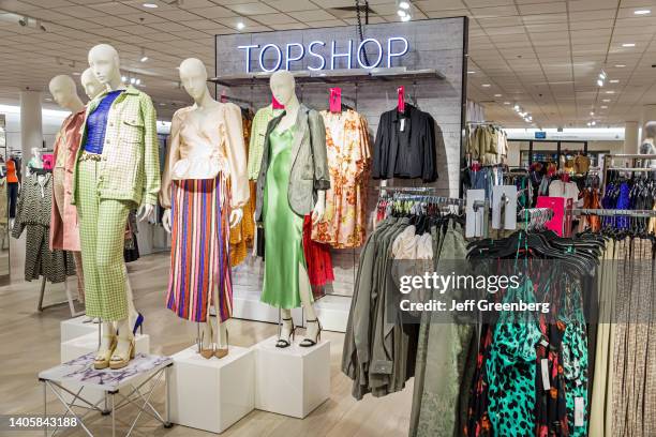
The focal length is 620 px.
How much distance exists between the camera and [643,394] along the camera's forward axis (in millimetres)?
2387

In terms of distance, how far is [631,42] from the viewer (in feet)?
29.5

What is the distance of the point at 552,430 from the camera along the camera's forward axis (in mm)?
2246

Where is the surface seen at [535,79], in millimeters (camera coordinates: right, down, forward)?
(4266, -2855, 12664)

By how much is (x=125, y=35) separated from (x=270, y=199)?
6.30 metres

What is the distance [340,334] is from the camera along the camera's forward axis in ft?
18.2

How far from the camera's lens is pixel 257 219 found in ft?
12.7

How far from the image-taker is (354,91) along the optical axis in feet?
18.8

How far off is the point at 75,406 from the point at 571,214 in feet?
10.2

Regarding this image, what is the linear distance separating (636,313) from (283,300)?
2.12 m

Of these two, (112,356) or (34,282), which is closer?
(112,356)

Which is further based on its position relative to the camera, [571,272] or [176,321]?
[176,321]

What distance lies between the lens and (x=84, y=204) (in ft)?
10.5

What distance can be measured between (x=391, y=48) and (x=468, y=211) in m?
3.31

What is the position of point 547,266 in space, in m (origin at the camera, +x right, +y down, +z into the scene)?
(0.83, 0.18, 2.33)

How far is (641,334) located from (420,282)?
2.85 ft

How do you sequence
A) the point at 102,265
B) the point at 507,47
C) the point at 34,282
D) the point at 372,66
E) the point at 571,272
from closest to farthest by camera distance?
the point at 571,272 → the point at 102,265 → the point at 372,66 → the point at 34,282 → the point at 507,47

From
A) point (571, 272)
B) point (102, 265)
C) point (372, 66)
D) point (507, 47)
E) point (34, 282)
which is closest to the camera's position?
point (571, 272)

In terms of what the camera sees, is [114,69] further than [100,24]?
No

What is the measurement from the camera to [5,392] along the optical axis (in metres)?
3.97

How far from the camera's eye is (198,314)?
3465 mm

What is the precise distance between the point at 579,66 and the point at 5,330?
33.0 ft

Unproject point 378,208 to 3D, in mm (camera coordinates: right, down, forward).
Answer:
(296, -59, 3584)
